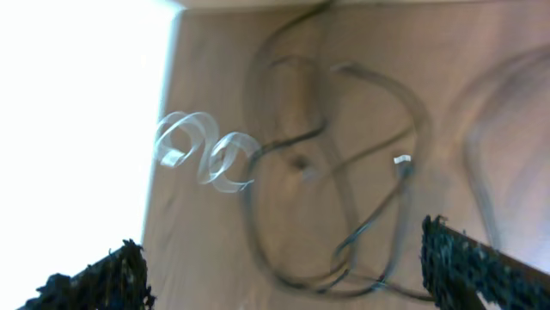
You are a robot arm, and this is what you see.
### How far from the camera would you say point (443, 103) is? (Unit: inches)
The depth is 11.5 in.

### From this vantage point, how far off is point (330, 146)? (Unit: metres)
0.364 m or so.

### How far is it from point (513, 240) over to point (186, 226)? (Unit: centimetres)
The distance is about 47.4 cm.

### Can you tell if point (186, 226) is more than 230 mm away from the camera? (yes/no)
yes

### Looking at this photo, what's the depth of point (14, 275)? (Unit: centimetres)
The camera is 45.6 cm from point (14, 275).

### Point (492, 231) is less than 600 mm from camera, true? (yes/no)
yes

